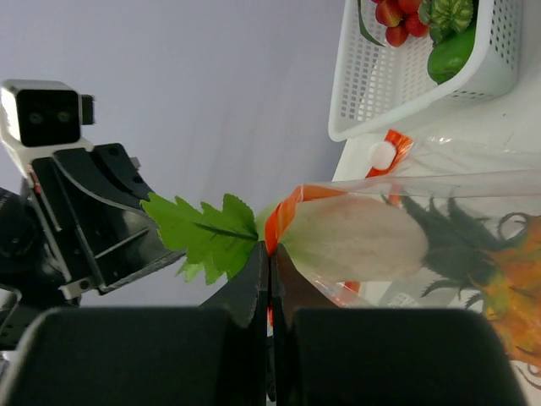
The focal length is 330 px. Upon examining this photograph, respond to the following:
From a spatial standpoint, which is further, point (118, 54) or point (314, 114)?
point (314, 114)

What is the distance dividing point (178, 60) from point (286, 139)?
0.821 ft

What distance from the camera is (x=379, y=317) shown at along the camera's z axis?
0.03m

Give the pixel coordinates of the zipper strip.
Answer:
[283, 215]

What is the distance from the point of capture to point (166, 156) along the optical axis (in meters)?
0.63

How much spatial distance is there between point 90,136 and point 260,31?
1.180 ft

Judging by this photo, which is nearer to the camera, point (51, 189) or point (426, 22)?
point (51, 189)

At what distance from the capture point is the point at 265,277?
104 millimetres

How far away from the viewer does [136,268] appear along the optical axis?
21.3cm

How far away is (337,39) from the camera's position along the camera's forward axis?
634 millimetres

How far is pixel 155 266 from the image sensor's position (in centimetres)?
20.3

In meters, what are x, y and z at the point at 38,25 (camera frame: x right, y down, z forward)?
(-0.368, -0.282, 0.512)

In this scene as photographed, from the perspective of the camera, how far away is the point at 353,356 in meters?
0.03

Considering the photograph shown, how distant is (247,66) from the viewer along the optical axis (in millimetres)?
611

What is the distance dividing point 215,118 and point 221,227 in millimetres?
527

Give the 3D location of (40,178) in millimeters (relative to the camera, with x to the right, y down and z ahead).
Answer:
(-156, -19, 218)

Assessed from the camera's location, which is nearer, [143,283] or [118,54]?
[118,54]

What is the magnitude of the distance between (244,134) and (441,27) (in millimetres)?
387
